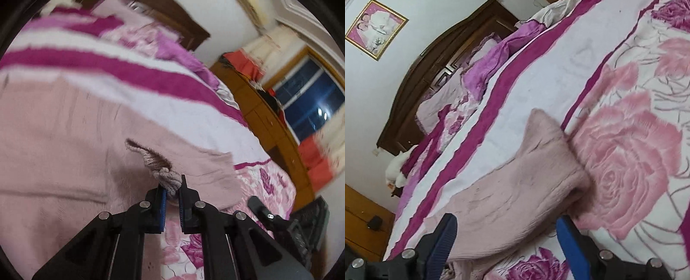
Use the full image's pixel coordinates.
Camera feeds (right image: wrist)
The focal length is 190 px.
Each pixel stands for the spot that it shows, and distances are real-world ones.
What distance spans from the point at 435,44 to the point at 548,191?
195.4 cm

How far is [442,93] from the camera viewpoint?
1613 millimetres

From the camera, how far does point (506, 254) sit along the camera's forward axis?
0.160 m

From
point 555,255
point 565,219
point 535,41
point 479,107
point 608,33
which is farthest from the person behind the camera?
point 479,107

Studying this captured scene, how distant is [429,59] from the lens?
160.8 centimetres

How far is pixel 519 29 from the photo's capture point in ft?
1.968

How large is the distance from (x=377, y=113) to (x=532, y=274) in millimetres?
2245

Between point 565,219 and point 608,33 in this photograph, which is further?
point 608,33

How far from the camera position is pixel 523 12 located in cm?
171.9

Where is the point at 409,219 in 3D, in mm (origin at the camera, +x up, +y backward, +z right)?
(-312, -610, -441)

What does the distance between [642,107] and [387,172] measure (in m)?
2.292

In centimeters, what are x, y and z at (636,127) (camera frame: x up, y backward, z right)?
(1.3, -12.0, 9.0)

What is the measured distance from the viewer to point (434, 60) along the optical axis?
63.87 inches

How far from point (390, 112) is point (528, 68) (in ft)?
6.414

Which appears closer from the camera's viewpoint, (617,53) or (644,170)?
(644,170)

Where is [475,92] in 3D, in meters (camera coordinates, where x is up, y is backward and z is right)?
(0.182, -0.670, -0.155)

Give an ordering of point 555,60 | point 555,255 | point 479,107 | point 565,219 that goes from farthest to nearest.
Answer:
point 479,107 → point 555,60 → point 555,255 → point 565,219

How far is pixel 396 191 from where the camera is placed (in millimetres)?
1676

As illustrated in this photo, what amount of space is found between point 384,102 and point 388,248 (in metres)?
1.597

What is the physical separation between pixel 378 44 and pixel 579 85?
7.188 ft

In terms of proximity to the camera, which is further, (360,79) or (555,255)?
(360,79)

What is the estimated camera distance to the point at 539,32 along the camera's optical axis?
0.555 m

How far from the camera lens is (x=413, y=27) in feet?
4.774
